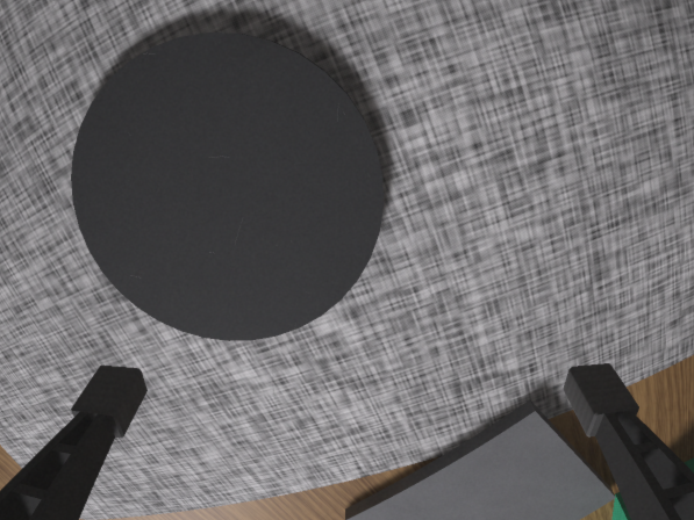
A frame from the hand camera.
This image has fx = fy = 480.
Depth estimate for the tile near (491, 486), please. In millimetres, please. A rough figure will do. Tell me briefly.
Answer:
That's 179 mm.
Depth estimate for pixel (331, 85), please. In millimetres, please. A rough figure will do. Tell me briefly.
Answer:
That's 115 mm.
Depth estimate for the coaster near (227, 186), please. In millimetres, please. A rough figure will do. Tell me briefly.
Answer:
That's 126 mm.
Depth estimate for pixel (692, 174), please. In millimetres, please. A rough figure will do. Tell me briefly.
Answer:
That's 128 mm.
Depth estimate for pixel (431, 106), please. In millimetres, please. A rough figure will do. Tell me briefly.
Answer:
That's 121 mm.
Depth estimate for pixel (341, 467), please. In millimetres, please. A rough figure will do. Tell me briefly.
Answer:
That's 181 mm.
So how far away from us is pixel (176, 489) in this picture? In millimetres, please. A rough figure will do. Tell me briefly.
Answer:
It's about 190 mm away.
